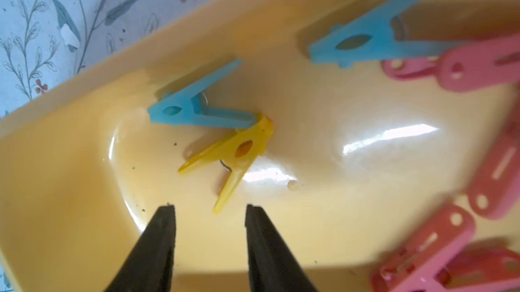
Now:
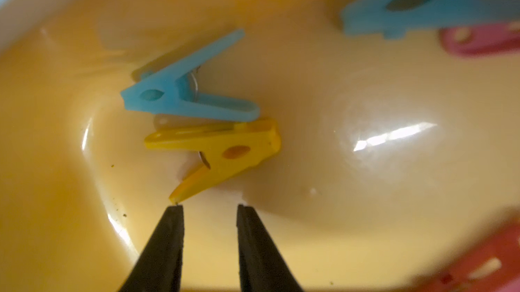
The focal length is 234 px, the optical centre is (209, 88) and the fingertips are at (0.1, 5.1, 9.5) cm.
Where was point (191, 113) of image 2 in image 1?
[203, 123]
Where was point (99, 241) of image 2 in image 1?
[122, 232]
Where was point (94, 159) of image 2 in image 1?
[118, 162]
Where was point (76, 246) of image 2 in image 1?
[105, 235]
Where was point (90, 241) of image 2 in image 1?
[116, 231]
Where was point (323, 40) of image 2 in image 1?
[298, 66]
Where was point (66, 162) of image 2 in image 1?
[95, 164]
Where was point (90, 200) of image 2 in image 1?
[113, 196]
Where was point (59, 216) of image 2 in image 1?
[92, 210]
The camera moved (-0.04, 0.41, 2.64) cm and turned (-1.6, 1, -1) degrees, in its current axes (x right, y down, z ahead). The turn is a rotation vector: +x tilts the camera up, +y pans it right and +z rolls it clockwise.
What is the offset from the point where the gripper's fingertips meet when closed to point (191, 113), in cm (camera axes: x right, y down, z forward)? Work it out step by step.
Match in image 1: (203, 123)
Lens distortion: small
Corrected for the turn = (203, 123) rotated by (1.6, -1, 1) degrees = (198, 116)
Parallax in x = 198 - 191 = 7 px, too small to triangulate
Depth by eye ≈ 9.2 cm
Right of the camera = (x - centre x) × depth / focal length = (191 - 209) × 9.2 / 234 = -0.7 cm
Down from the camera = (y - centre y) × depth / focal length = (113 - 88) × 9.2 / 234 = 1.0 cm
From the fingertips = (right, down, depth) - fingertips = (-0.7, 1.0, 9.2) - (0.1, 5.1, 9.5) = (-0.8, -4.1, -0.3) cm
Would the fingertips close on that exact spot? no
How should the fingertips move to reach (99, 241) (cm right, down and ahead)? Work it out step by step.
Match in image 1: (122, 232)
Lens distortion: small, but non-square pixels can throw off triangulation
Depth by eye ≈ 12.6 cm
Right of the camera ≈ -5.9 cm
Down from the camera ≈ 7.7 cm
From the fingertips = (right, down, depth) - fingertips = (-5.9, 7.7, 12.6) - (0.1, 5.1, 9.5) = (-6.0, 2.6, 3.1) cm
Would the fingertips close on that exact spot? no
